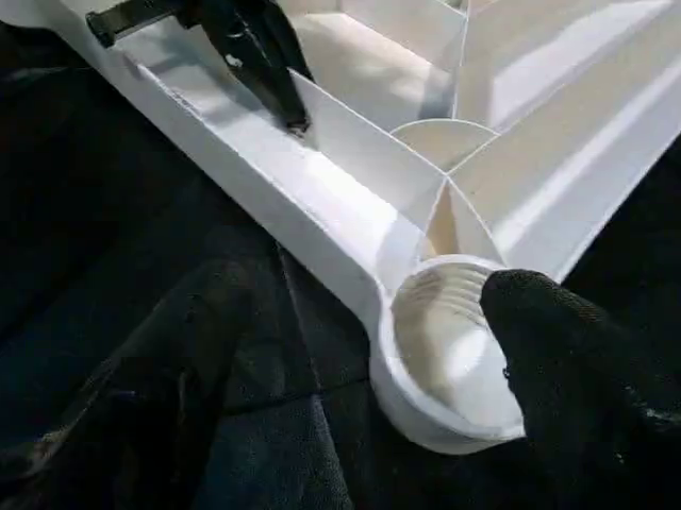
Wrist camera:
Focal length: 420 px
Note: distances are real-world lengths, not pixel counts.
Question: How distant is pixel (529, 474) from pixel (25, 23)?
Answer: around 36.3 centimeters

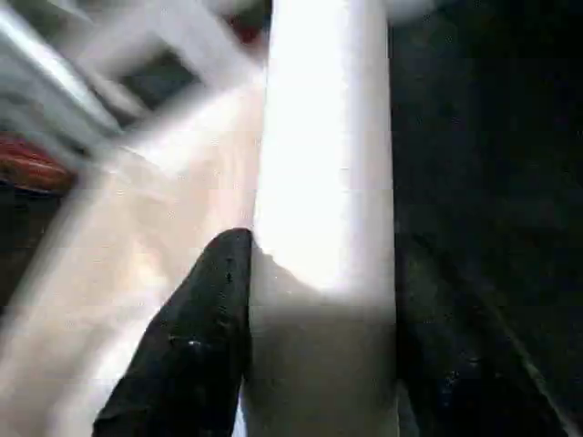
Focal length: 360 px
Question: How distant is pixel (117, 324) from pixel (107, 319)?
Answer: around 2.0 centimeters

